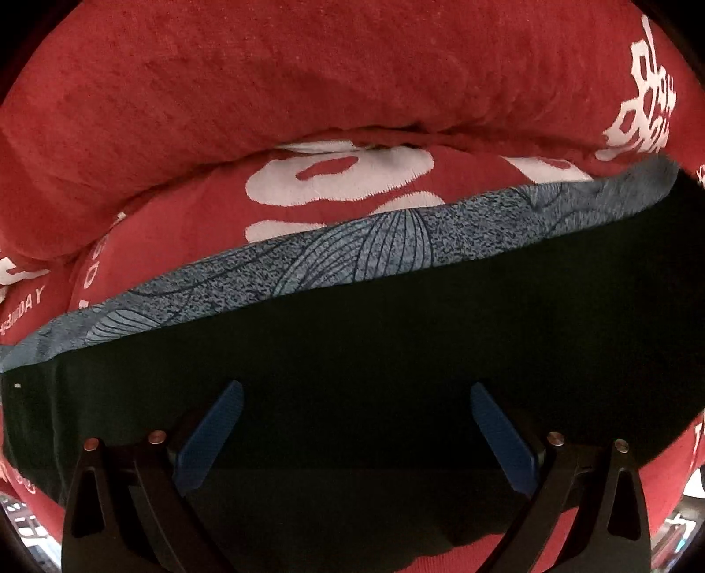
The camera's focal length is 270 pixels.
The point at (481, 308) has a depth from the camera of 13.9 centimeters.
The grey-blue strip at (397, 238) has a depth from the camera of 13.0 centimeters.
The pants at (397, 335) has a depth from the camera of 13.8 centimeters.
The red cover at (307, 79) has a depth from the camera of 8.0 centimeters.
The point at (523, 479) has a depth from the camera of 6.1 centimeters.
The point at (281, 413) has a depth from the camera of 12.6 centimeters.
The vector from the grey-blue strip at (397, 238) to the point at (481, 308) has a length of 6.1 centimeters.
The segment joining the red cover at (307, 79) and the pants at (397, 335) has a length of 12.6 centimeters.
